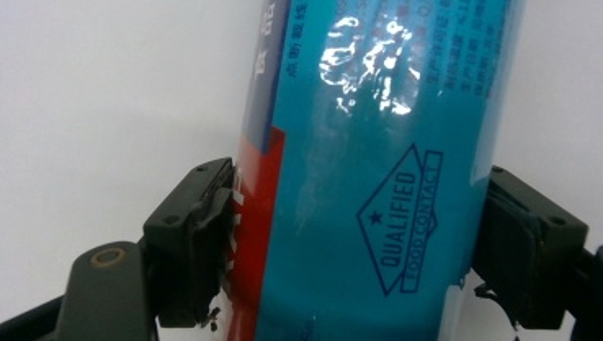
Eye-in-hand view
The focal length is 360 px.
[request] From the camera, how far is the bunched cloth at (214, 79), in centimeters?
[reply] I don't see the bunched cloth anywhere in the frame.
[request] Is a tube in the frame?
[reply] yep
